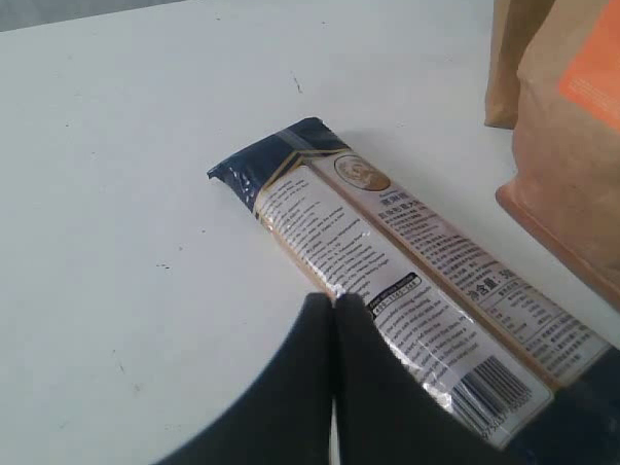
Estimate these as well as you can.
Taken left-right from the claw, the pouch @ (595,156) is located 129 millimetres to the right.
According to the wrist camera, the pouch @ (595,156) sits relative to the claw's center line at 2 millimetres up.
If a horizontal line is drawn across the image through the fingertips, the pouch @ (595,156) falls above it.
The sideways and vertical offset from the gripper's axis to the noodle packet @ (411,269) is 43 millimetres to the right and 59 millimetres down.
